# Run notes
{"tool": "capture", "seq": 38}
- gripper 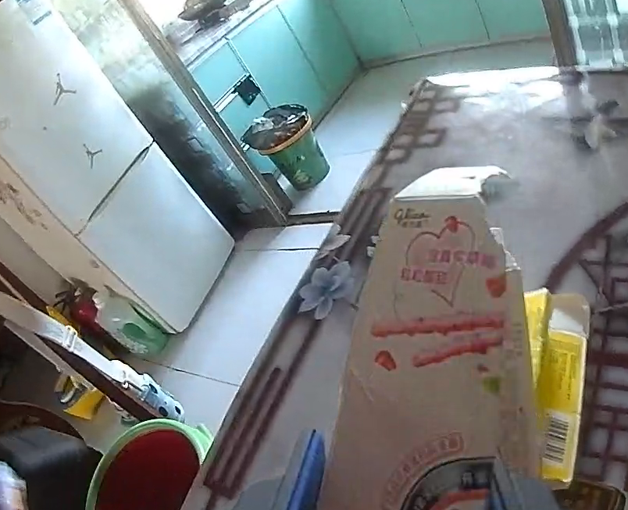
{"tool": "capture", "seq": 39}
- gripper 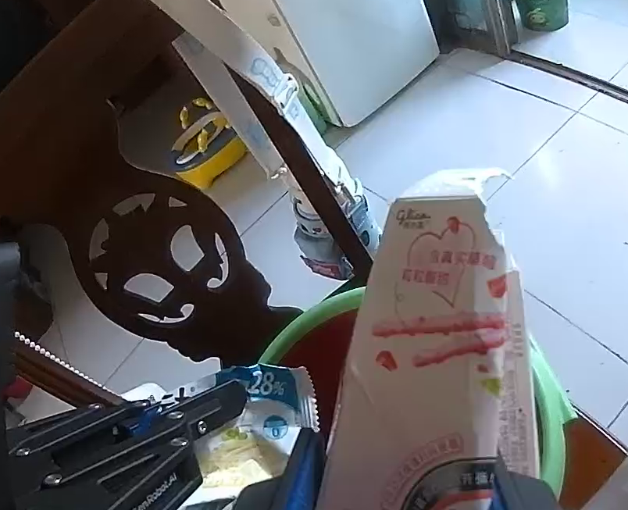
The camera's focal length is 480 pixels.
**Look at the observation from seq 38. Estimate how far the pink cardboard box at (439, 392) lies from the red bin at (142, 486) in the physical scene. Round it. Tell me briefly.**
Approximately 65 centimeters.

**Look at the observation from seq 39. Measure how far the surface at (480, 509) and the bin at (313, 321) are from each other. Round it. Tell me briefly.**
About 29 centimeters.

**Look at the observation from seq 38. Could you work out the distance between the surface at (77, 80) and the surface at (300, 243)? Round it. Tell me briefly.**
That's roughly 107 centimeters.

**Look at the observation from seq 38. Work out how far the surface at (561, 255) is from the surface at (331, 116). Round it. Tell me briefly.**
Around 235 centimeters.

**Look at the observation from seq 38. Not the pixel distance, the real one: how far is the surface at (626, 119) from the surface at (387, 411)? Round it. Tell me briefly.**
I'd say 48 centimeters.

